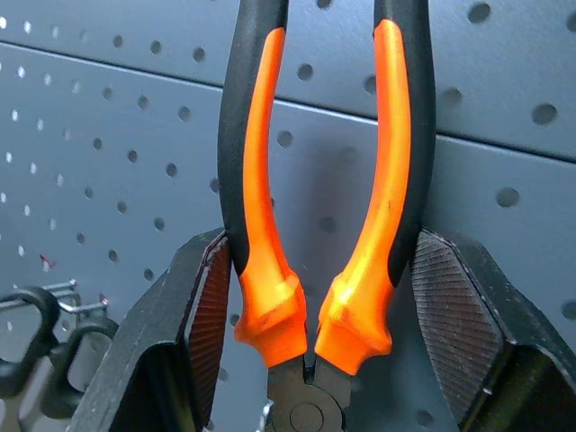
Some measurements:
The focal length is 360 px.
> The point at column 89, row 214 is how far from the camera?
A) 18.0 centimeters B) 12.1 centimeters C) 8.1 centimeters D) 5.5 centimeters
A) 18.0 centimeters
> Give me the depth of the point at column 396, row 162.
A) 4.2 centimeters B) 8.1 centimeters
B) 8.1 centimeters
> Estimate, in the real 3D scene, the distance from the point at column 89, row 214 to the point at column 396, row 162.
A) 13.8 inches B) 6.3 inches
B) 6.3 inches
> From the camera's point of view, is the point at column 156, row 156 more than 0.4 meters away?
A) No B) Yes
A) No
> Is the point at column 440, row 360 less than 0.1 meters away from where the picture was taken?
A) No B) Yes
B) Yes
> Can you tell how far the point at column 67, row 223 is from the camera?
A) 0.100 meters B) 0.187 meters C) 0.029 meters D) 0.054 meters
B) 0.187 meters
